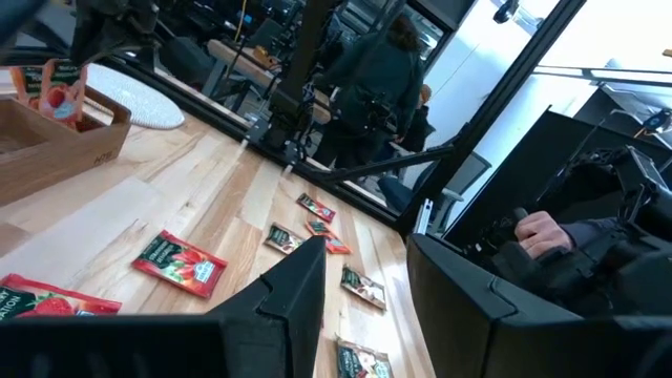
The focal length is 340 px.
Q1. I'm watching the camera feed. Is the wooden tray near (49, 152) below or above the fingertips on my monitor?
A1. Above.

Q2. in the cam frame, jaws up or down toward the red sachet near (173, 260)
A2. Down.

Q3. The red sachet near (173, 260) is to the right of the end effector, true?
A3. No.

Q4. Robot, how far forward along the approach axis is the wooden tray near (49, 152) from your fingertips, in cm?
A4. Approx. 19.3 cm.

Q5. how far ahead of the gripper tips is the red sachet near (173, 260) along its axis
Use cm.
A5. Approx. 18.9 cm.

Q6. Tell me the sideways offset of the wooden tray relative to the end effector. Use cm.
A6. 26.5 cm to the left.

